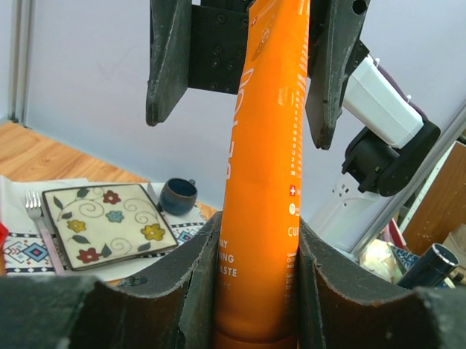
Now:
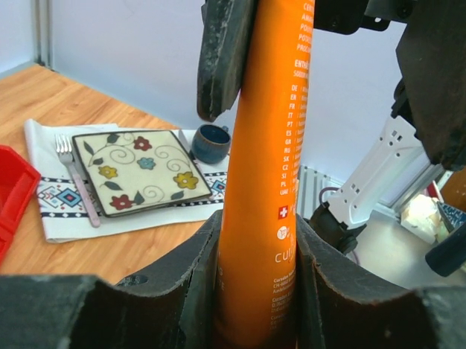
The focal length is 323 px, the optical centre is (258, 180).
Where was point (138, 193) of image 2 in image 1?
[105, 245]
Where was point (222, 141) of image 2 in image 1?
[189, 193]
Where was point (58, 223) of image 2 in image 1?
hidden
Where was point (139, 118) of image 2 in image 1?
[109, 172]
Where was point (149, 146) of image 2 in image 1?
[118, 200]
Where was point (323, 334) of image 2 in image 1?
on the gripper
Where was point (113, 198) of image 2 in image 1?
[80, 251]
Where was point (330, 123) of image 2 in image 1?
hidden
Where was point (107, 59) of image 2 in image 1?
[81, 117]
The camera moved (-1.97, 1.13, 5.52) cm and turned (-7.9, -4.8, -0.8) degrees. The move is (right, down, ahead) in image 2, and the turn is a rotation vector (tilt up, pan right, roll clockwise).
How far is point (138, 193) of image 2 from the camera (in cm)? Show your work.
Match in image 1: (105, 245)
Lens distortion: small
Corrected for the turn = (105, 245) rotated by (7.9, 4.8, 0.8) degrees = (139, 196)
Shift in y = 196 - 193 = 3 px, too small to triangulate
Depth by eye ≈ 58.7 cm
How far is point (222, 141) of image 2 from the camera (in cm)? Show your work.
Match in image 1: (189, 193)
Lens distortion: small
Corrected for the turn = (189, 193) rotated by (7.9, 4.8, 0.8) degrees = (217, 148)
Shift in y = 148 - 141 = 7 px, too small to triangulate
Depth by eye ≈ 75.0 cm
